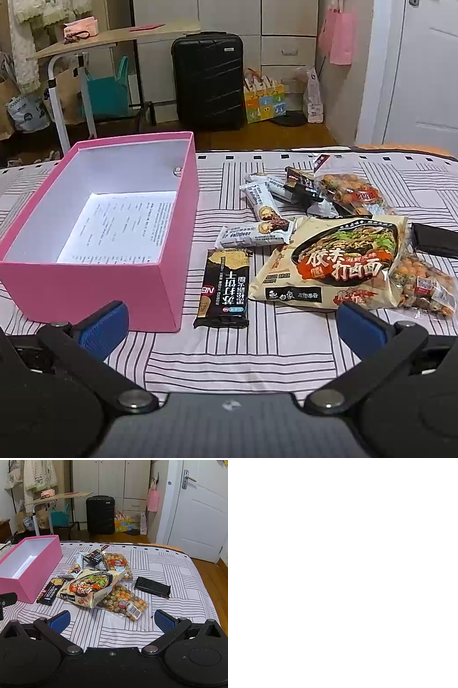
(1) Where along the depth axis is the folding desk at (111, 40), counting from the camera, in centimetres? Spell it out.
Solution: eighty-five centimetres
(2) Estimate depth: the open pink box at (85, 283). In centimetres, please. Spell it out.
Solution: twenty-nine centimetres
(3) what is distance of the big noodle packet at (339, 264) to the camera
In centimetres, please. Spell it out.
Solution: thirty-two centimetres
